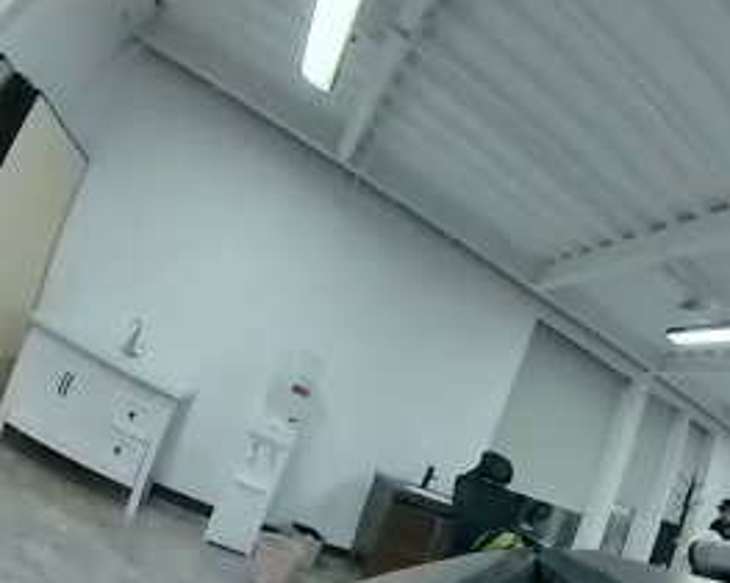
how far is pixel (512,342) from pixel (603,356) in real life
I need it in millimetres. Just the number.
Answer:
1192
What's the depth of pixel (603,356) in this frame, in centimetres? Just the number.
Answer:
385.4
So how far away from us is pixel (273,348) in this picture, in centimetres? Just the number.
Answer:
317.9
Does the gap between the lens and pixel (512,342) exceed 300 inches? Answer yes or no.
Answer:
no
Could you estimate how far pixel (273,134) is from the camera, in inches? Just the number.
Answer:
136.2
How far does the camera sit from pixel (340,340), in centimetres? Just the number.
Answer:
329.5
